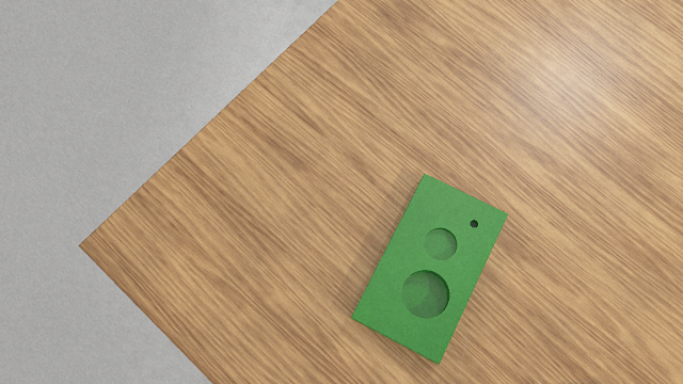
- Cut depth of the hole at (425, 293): 1 centimeter
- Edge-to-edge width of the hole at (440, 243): 3 centimeters
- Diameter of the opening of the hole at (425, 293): 4 centimeters
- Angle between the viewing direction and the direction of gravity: 16 degrees
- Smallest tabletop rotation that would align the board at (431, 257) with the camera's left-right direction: 62 degrees
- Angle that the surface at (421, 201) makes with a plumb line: 90 degrees
